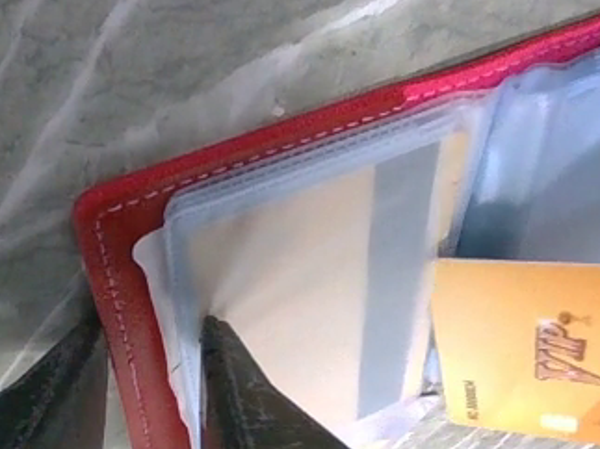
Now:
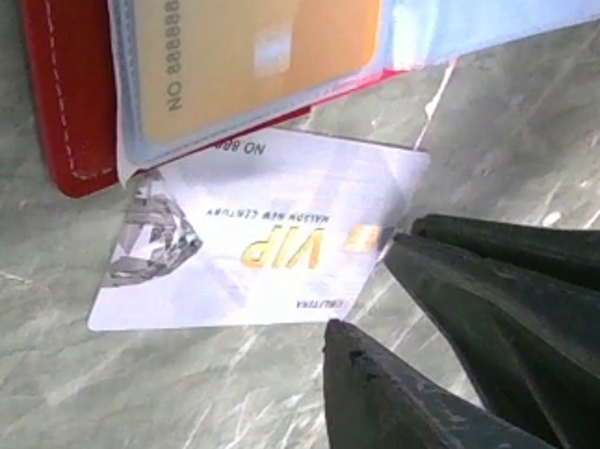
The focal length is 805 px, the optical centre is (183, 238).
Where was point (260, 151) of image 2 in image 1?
hidden
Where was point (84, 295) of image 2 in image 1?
out of view
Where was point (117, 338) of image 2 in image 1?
out of view
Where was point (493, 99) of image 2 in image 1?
hidden
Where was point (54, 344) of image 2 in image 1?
out of view
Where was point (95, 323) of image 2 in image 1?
out of view
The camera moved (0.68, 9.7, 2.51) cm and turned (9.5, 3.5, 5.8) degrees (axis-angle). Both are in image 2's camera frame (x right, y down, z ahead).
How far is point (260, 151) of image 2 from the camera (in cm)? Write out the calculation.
Match in image 1: hidden, so can't triangulate
Depth ~ 17.6 cm
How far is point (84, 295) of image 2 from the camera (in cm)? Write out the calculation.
Match in image 1: out of view, so can't triangulate
Depth ~ 17.4 cm
